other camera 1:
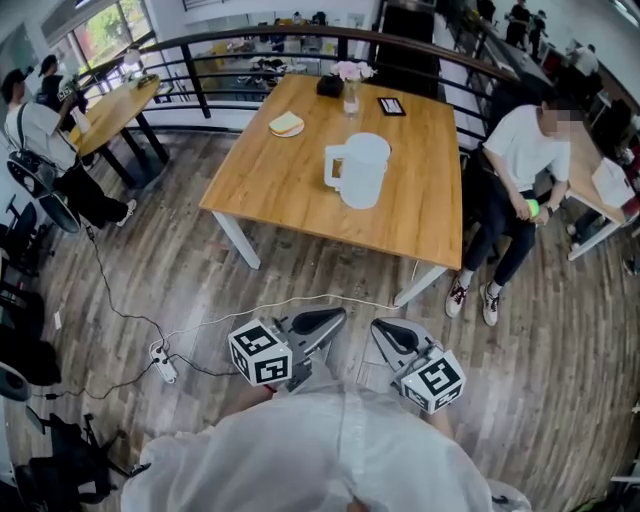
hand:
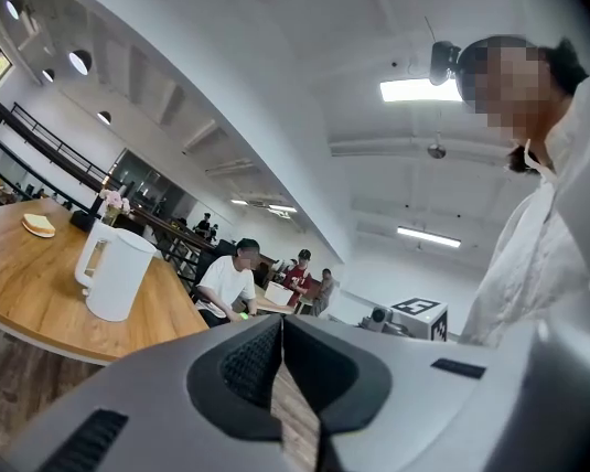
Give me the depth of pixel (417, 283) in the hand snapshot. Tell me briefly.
Roughly 3.60 m from the viewpoint.

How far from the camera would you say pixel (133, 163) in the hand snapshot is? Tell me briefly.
3.80 m from the camera.

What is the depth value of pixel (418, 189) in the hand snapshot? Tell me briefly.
Close to 2.70 m.

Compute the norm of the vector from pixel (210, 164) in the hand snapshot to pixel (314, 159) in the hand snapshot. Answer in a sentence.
My estimate is 4.81 m.

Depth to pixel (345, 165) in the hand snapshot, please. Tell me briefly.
Somewhere near 3.11 m.

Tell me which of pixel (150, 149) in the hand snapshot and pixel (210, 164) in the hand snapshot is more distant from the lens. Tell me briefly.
Pixel (210, 164) in the hand snapshot, I'd say.

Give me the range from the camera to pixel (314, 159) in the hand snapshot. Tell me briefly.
About 2.58 m from the camera.

